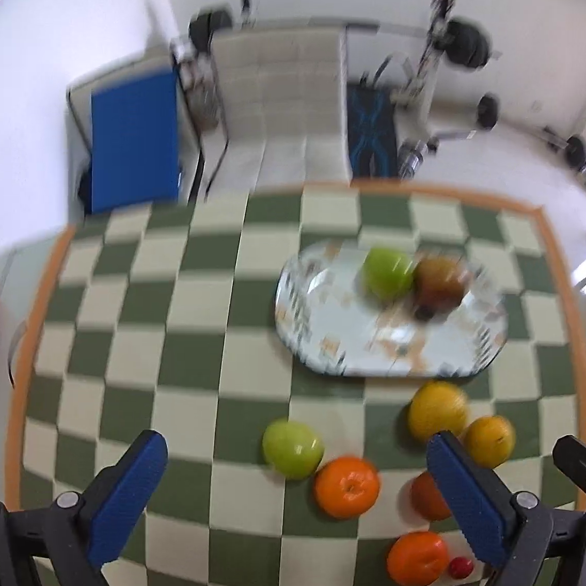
From the lens, the plate at (319,346) is about 0.343 meters away.
Measured point to point, the green apple at (389,272) and the plate at (319,346) are 0.109 meters apart.
To fit around the green apple at (389,272), the fingers should spread 0.056 meters.
